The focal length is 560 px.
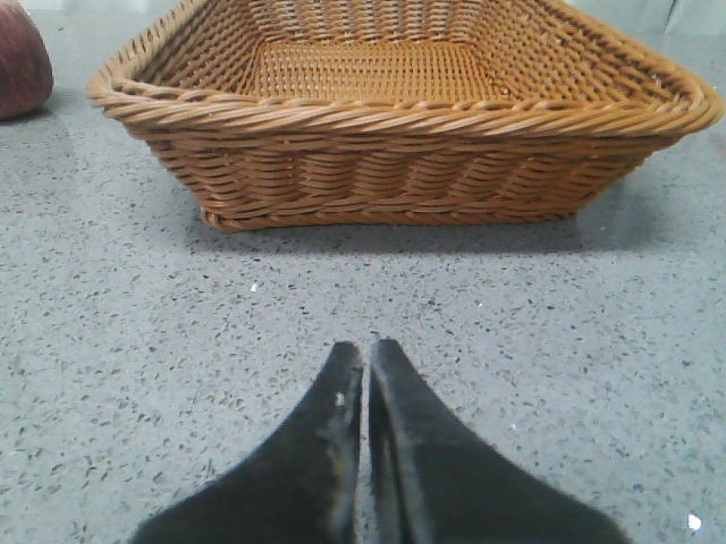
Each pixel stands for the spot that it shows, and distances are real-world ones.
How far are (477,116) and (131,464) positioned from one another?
0.494 ft

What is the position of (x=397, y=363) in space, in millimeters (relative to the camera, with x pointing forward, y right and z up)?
(100, 6, -20)

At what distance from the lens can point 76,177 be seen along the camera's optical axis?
0.287 meters

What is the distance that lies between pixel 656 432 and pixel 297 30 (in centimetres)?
40.9

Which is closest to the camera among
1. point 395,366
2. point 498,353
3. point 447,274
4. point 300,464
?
point 300,464

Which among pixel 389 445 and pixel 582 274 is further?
pixel 582 274

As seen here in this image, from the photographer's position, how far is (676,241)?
254mm

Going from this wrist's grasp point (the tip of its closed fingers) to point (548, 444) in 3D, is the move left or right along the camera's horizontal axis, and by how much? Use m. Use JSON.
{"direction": "right", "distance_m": 0.053}

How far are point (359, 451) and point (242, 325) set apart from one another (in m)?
0.116

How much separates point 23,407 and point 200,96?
111 mm

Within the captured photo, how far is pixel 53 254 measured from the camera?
9.09 inches

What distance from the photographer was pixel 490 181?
231mm

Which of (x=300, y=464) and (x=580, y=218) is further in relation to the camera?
(x=580, y=218)

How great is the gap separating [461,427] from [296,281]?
0.487ft

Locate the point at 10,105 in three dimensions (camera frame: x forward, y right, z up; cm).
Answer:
(33.3, -20.9, 8.5)

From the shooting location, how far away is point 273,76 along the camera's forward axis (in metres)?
0.399

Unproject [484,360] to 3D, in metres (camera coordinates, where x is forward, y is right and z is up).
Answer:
(0.188, 0.041, -0.038)

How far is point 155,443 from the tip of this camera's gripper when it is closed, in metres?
0.074

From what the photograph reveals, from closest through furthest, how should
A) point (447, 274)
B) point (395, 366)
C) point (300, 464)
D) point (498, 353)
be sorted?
point (300, 464)
point (395, 366)
point (498, 353)
point (447, 274)

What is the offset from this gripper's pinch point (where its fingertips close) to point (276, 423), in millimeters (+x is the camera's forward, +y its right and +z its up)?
(48, -25, -18)

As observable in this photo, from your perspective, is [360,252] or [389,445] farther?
[360,252]

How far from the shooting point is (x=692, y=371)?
18.7 centimetres

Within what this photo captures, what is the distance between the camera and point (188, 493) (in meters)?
0.146

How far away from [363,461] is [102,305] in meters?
0.142

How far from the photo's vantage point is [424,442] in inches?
2.86

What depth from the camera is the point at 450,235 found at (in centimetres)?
25.1

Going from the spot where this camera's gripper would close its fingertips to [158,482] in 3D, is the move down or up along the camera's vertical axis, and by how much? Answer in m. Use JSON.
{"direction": "down", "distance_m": 0.028}
